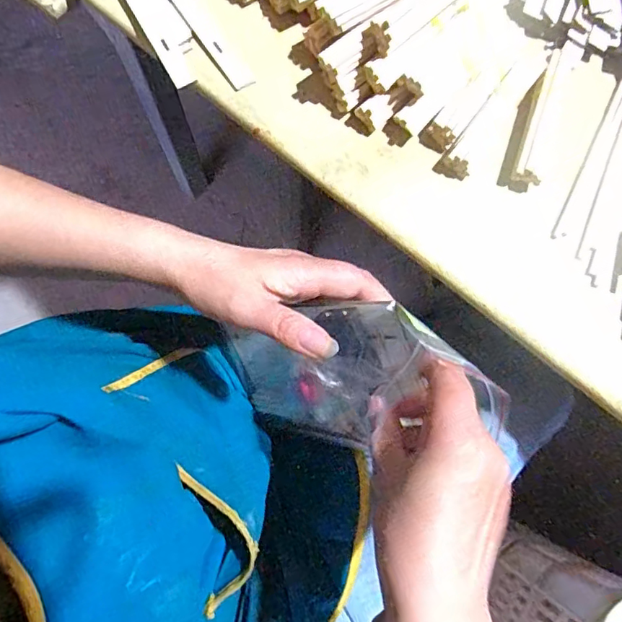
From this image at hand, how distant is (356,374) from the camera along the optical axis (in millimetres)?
347

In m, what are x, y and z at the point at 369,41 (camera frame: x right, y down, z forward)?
(0.039, -0.177, 0.328)

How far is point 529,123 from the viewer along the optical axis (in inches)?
13.71

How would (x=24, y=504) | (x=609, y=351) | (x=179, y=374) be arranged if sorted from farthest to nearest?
(x=179, y=374) > (x=609, y=351) > (x=24, y=504)

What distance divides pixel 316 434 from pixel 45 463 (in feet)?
0.731

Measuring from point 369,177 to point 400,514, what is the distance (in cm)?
21.9

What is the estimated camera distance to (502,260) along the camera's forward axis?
346mm

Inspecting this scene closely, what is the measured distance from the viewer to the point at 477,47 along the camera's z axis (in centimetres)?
34.1

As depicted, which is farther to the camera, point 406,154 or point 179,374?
point 179,374

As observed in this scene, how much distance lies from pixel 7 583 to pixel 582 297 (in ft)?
1.176

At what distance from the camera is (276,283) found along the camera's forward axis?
1.037ft

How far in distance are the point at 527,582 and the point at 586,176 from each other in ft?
1.392

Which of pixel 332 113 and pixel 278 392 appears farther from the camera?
pixel 278 392

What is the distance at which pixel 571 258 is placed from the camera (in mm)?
343

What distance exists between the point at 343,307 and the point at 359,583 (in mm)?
227

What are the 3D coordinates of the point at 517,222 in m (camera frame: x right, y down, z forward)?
(0.145, -0.062, 0.350)

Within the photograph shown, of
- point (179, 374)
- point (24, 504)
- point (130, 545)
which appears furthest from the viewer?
point (179, 374)

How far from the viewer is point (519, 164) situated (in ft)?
1.110

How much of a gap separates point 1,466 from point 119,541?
0.252 feet

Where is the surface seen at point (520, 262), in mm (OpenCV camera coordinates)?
(145, -34, 345)

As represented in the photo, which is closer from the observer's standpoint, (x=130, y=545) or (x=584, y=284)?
(x=130, y=545)

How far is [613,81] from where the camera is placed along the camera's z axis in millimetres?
374

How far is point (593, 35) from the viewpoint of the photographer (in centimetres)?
36.4
